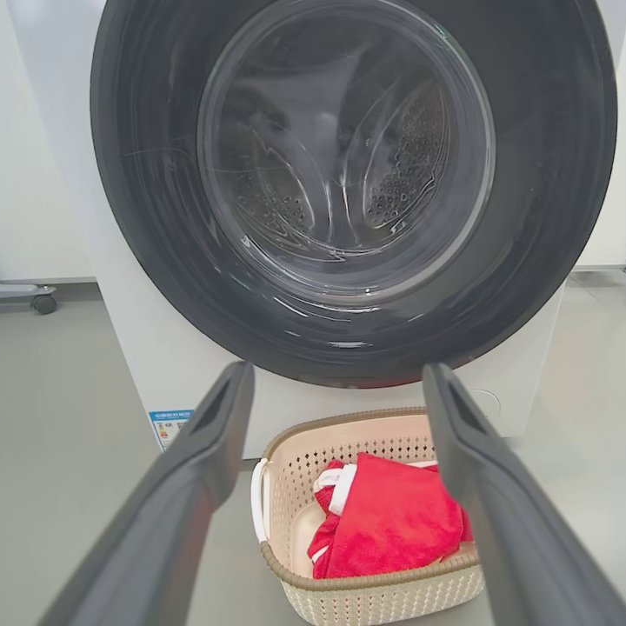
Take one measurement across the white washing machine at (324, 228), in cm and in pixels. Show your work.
True size ~ 50.4 cm
Opposite edges: (82, 228), (591, 228)
Size in pixels = 591 - 82 = 509 px
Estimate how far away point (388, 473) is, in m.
0.529
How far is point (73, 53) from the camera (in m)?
0.377
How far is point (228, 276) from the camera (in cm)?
47.1
